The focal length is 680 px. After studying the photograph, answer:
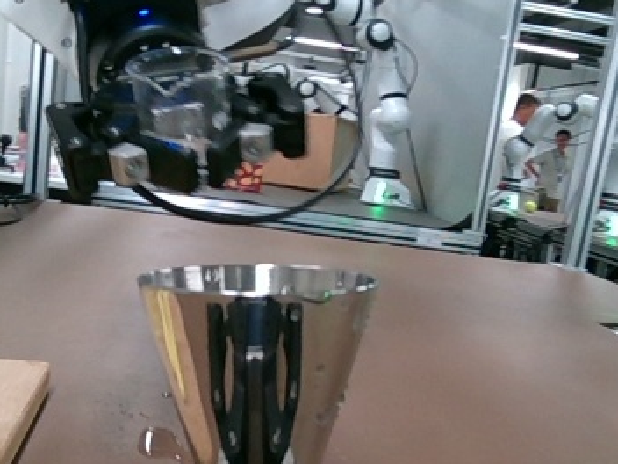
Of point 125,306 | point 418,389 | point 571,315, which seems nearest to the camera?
point 418,389

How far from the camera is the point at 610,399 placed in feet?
1.949

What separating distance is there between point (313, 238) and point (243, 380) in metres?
1.338

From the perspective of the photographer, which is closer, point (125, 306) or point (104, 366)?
point (104, 366)

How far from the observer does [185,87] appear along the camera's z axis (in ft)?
1.065

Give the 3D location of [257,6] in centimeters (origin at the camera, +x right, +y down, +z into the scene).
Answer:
(-2.8, -12.1, 37.6)

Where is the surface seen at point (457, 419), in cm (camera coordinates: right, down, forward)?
(10.9, 13.8, 49.4)

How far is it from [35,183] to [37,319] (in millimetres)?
887

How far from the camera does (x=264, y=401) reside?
11.9 cm

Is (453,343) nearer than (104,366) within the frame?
No

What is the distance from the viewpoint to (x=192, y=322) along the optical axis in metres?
0.119

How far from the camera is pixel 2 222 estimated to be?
3.498 ft

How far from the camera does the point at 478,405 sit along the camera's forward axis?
533 mm

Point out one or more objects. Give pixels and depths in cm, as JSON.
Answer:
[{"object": "jigger", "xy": [257, 368], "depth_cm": 11.7}, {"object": "cup", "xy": [176, 95], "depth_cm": 32.4}]

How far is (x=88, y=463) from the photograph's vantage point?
34.9cm

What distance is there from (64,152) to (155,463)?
170mm

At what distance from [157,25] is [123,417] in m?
0.234

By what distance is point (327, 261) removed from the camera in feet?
3.820
